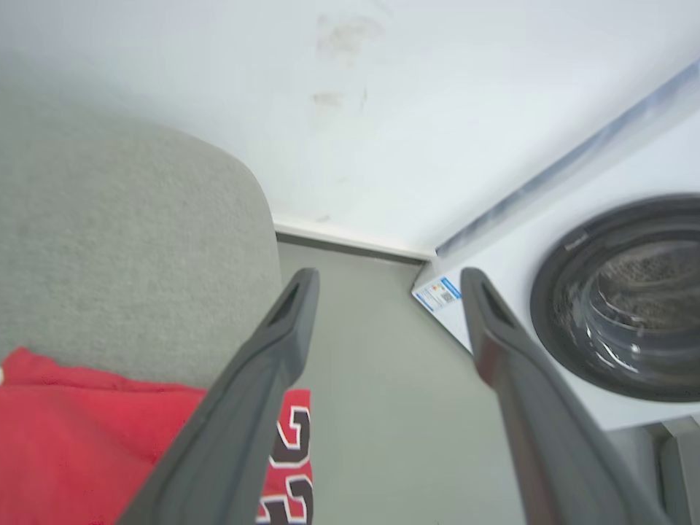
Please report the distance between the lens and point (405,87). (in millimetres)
477 mm

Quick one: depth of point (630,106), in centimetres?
47.7 cm

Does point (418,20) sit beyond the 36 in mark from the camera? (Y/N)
N

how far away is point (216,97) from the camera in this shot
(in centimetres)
46.3 cm

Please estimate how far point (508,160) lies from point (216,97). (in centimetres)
44.9 cm

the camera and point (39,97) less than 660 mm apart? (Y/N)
Y

